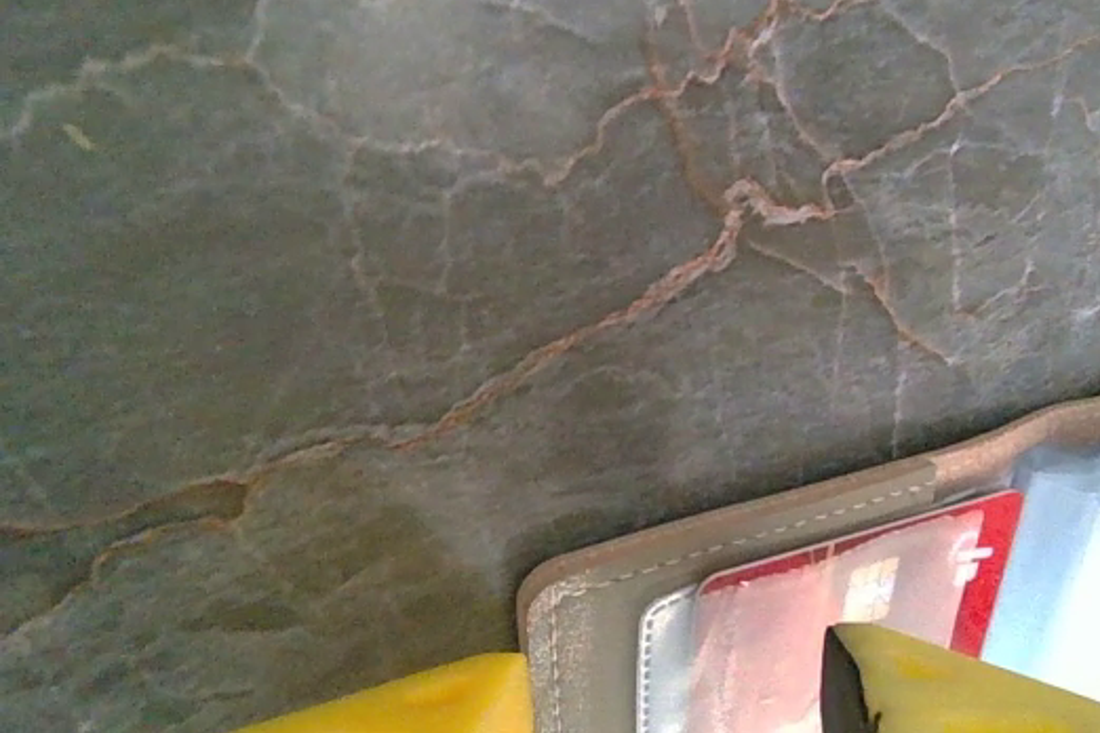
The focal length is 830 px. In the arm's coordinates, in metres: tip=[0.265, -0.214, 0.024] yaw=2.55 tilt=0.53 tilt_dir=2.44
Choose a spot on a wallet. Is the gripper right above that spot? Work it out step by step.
Wallet: pixel (597, 605)
Where the gripper would land: (637, 616)
Gap right in the picture: about -0.004 m
Gap up in the picture: about 0.003 m
Picture right, in the arm's axes = (cos(yaw), sin(yaw)) = (cos(2.55), sin(2.55)) = (-0.830, 0.558)
Picture up, in the arm's axes = (-sin(yaw), cos(yaw)) = (-0.558, -0.830)
Move = gap right * picture right + gap up * picture up = -0.004 * (-0.830, 0.558) + 0.003 * (-0.558, -0.830) = (0.002, -0.005) m
New position = tip + move = (0.265, -0.214) + (0.002, -0.005) = (0.267, -0.219) m
Length of the move = sqrt(0.002^2 + (-0.005)^2) = 0.005 m
Lined up (within 0.02 m)? 0.005 < 0.02, so yes
